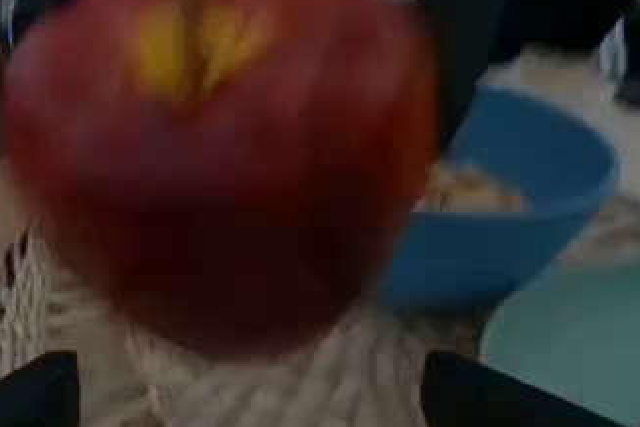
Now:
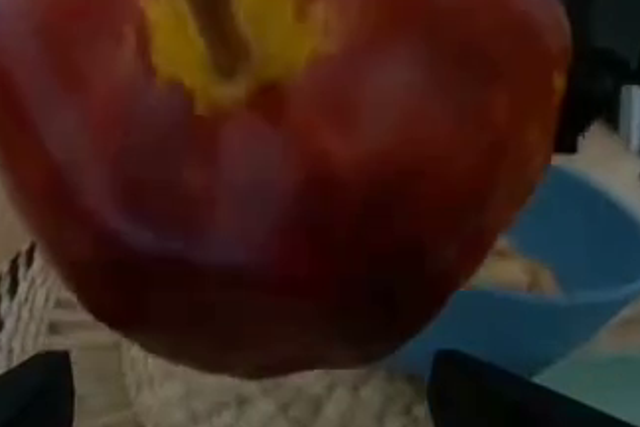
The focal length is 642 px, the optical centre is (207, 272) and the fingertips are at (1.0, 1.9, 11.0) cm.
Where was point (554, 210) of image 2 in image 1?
[522, 135]
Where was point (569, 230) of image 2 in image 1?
[536, 151]
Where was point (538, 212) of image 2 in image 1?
[507, 140]
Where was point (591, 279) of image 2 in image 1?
[561, 194]
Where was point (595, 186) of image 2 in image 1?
[557, 109]
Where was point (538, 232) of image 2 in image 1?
[508, 157]
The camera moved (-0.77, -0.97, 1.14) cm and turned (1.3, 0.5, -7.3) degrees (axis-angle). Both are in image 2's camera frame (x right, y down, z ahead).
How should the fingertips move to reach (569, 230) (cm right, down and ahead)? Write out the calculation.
In image 1: (536, 151)
Lens distortion: small
Without the rotation = (536, 151) rotated by (-1.3, -0.5, 7.3) degrees = (540, 209)
Parallax in x = 540 - 569 = -29 px
Pixels from centre = 540 - 207 = 333 px
Depth = (focal length · move right - pixels from centre · move ahead) / parallax = (642 · (-0.77) - 333 · 1.14) / (-29) = (-494.34 - 379.62) / (-29) = -873.96 / (-29) = 30.1 cm
Right of the camera ≈ 17.2 cm
Down from the camera ≈ -2.0 cm
From the fingertips = (right, down, depth) - fingertips = (17.2, -2.0, 30.1) - (1.0, 1.9, 11.0) = (16.2, -3.9, 19.1) cm
Would the fingertips close on that exact spot? no
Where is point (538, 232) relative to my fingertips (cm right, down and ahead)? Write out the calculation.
In image 1: (508, 157)
Lens distortion: small
Without the rotation = (508, 157) rotated by (-1.3, -0.5, 7.3) degrees = (511, 211)
Parallax in x = 511 - 538 = -27 px
Pixels from centre = 511 - 207 = 304 px
Depth = (focal length · move right - pixels from centre · move ahead) / parallax = (642 · (-0.77) - 304 · 1.14) / (-27) = (-494.34 - 346.56) / (-27) = -840.9 / (-27) = 31.1 cm
Right of the camera ≈ 16.2 cm
Down from the camera ≈ -2.0 cm
From the fingertips = (right, down, depth) - fingertips = (16.2, -2.0, 31.1) - (1.0, 1.9, 11.0) = (15.2, -3.9, 20.1) cm
Would the fingertips close on that exact spot? no
